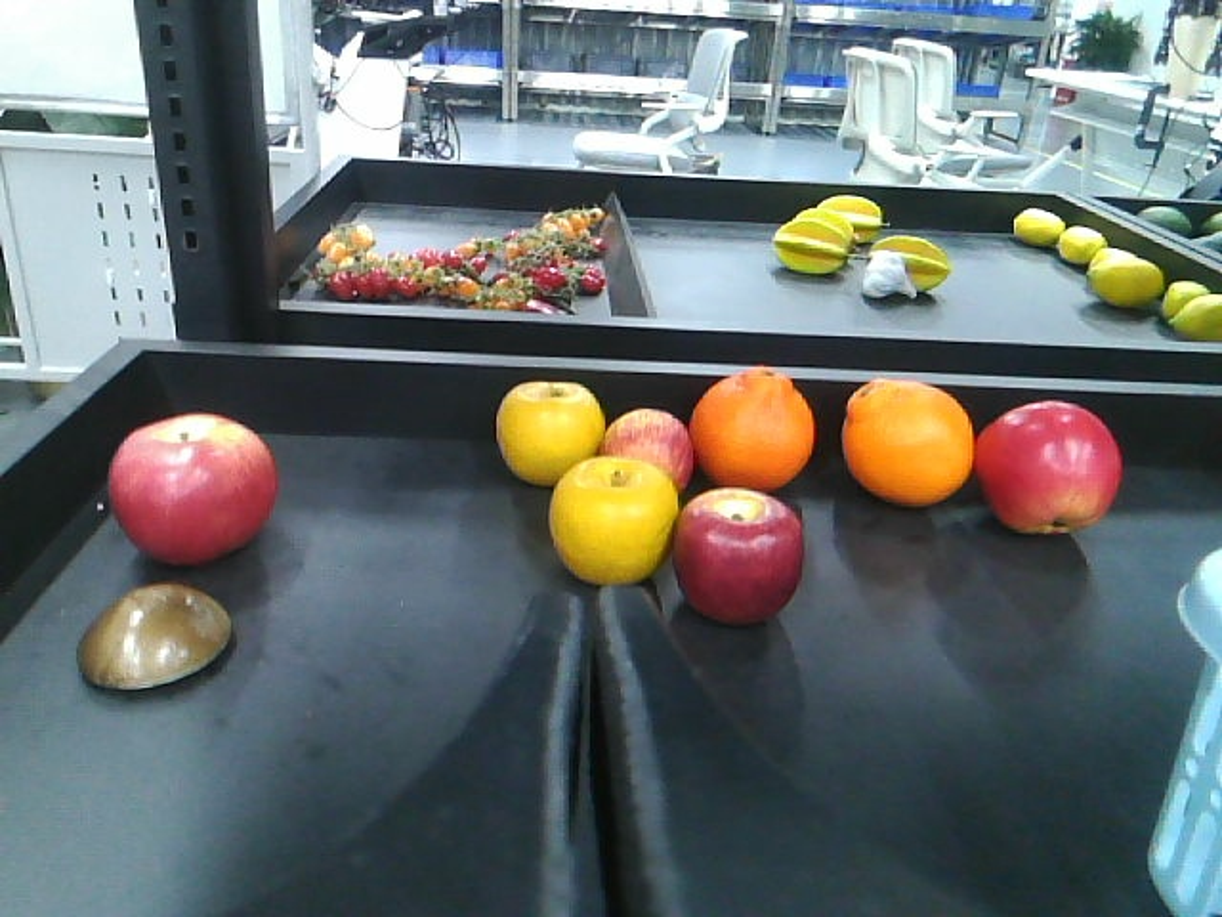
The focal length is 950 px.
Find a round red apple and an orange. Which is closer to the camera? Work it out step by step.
Round red apple: pixel (193, 476), depth ≈ 55.5 cm
Orange: pixel (753, 421), depth ≈ 68.7 cm
Comparison: 55.5 < 68.7
Closer: round red apple
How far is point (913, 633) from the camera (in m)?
0.577
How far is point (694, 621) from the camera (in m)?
0.572
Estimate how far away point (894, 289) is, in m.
1.200
